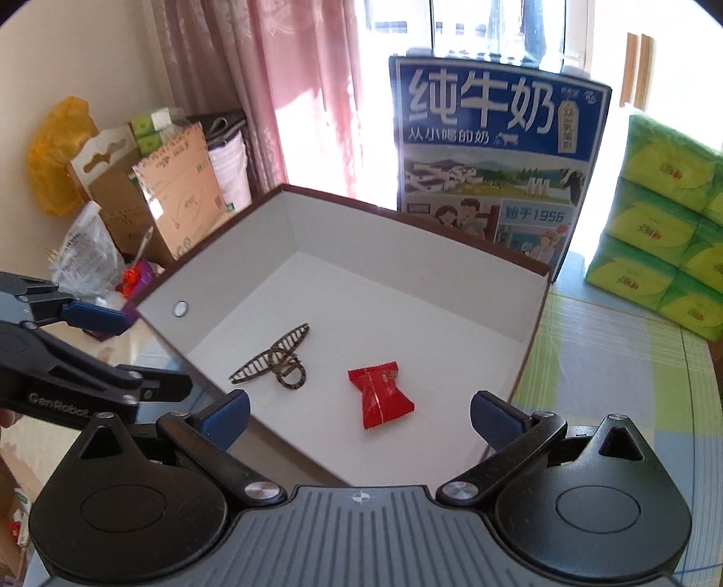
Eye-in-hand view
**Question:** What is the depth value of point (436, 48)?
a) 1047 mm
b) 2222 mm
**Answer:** a

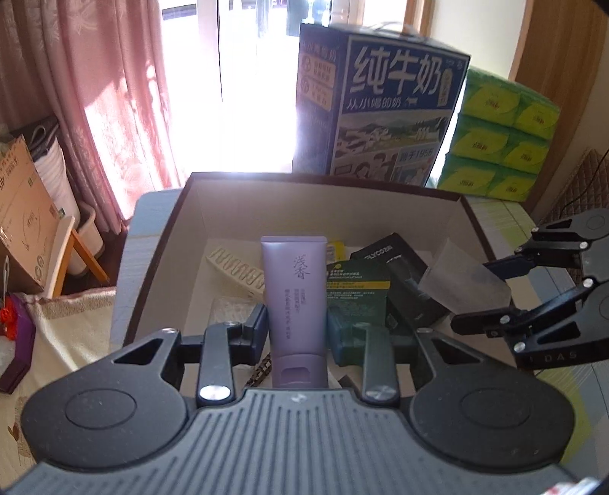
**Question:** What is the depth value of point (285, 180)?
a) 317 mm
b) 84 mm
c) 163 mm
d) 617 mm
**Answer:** a

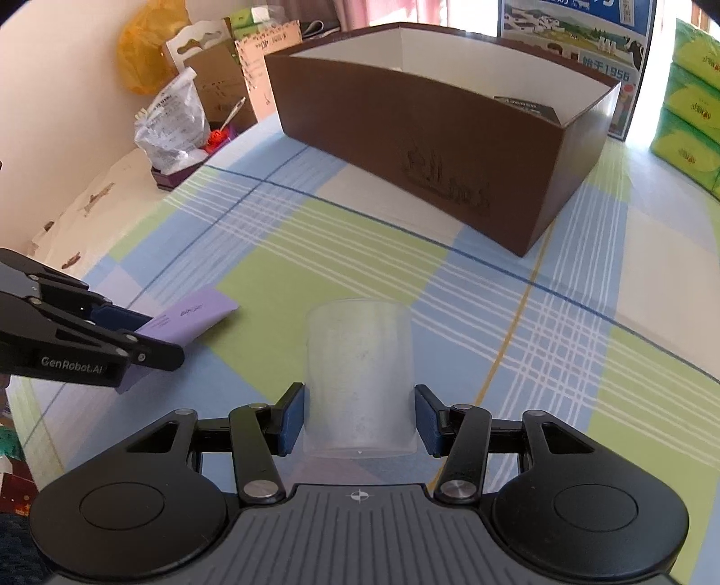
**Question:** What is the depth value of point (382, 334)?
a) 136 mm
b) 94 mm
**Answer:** a

